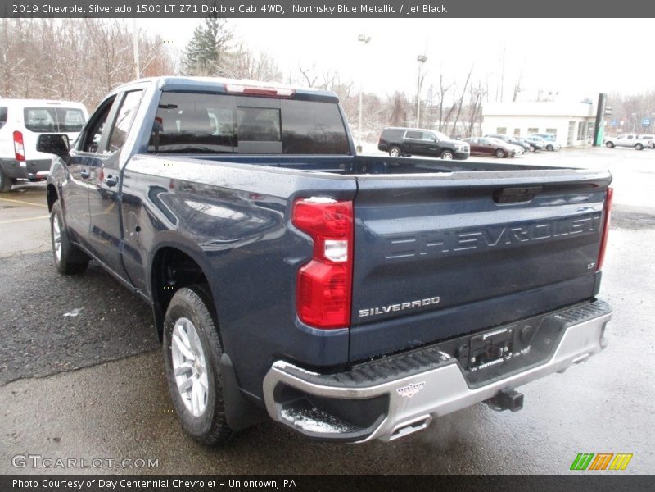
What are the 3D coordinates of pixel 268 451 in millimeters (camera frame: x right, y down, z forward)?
(-338, 1169, 2902)

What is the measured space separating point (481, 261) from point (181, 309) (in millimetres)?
1656

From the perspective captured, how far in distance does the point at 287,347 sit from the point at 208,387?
75 cm

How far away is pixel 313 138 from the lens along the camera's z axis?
175 inches

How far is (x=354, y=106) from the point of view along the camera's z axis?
223 feet

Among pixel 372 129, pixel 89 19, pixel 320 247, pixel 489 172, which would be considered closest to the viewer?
pixel 320 247

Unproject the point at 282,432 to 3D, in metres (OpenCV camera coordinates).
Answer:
(-0.28, 1.14, 3.12)

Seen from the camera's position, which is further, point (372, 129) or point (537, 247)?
point (372, 129)

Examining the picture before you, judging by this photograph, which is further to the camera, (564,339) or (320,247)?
(564,339)

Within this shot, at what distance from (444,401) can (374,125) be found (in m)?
70.0

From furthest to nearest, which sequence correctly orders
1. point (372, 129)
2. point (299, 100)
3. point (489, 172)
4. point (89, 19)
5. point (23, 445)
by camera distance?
point (372, 129), point (89, 19), point (299, 100), point (23, 445), point (489, 172)

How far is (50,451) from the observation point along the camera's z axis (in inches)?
113

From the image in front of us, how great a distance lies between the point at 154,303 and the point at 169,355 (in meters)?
0.39

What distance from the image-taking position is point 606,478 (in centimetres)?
276

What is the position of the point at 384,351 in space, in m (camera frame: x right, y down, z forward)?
(0.25, 0.46, 2.21)

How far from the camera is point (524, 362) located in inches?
105

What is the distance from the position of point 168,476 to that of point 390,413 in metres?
1.37

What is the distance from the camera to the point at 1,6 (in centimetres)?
3069

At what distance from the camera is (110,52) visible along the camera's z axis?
3025 centimetres

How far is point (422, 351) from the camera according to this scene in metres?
2.30

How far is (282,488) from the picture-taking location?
8.67 ft

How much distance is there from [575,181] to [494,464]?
162 centimetres

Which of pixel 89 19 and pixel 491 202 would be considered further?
pixel 89 19
